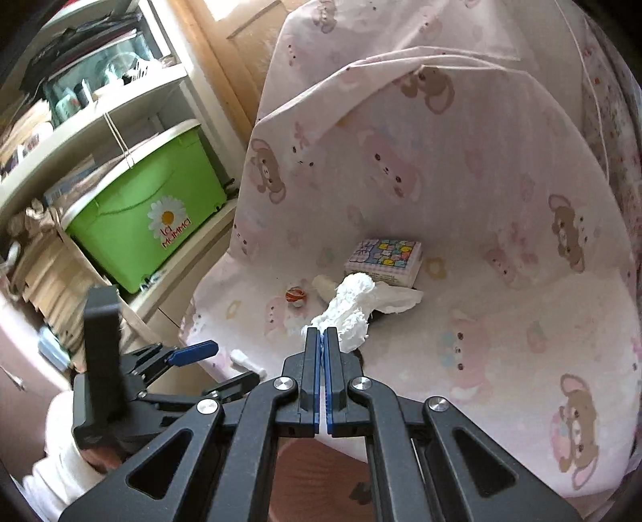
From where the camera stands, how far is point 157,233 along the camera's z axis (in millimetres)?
499

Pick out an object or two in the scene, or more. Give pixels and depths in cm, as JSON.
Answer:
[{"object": "daisy sticker", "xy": [154, 225], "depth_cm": 48.9}]

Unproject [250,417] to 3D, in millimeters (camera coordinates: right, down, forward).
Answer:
(-21, 43, 61)

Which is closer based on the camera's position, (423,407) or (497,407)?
(423,407)

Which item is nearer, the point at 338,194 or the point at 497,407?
the point at 497,407

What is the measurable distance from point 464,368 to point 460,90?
0.736 ft

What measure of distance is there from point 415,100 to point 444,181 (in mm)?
81

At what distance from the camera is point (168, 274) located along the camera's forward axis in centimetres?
49.3

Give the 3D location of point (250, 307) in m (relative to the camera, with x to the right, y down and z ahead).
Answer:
(-0.093, 0.050, 0.320)

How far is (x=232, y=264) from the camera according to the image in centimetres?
38.4

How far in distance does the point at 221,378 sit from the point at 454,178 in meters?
0.330

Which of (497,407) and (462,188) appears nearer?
(497,407)

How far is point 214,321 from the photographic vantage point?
326 mm

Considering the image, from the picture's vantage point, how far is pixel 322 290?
0.266m

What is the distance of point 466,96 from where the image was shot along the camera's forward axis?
137 millimetres

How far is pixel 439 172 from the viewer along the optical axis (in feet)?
0.649

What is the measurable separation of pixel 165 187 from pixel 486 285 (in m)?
0.653

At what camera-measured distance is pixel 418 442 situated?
6.1cm
